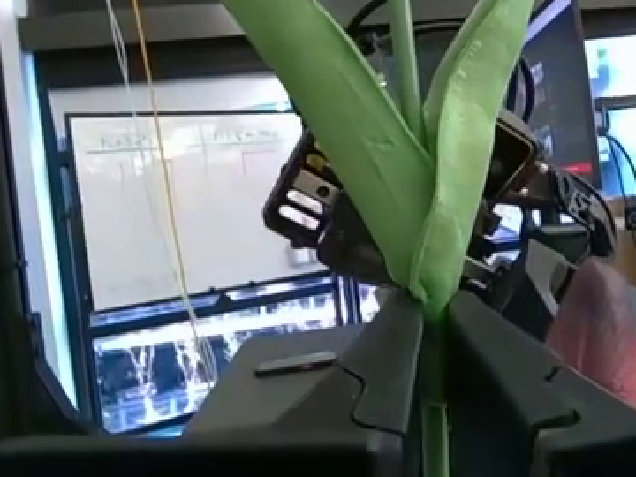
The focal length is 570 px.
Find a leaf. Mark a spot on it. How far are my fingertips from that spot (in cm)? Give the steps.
Where the fingertips would meet: at (438, 314), depth ≈ 10.9 cm
Leaf: at (347, 108), depth ≈ 10.4 cm
Forward = object depth - fingertip depth = 10.4 - 10.9 = -0.5 cm
Right of the fingertips ≈ -1.7 cm
Down from the fingertips ≈ -3.8 cm
Distance = sqrt(forward^2 + right^2 + down^2) = sqrt((-0.5)^2 + (-1.7)^2 + (-3.8)^2) = 4.2 cm
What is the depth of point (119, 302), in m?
2.551
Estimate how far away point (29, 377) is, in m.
0.391
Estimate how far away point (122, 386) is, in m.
2.669
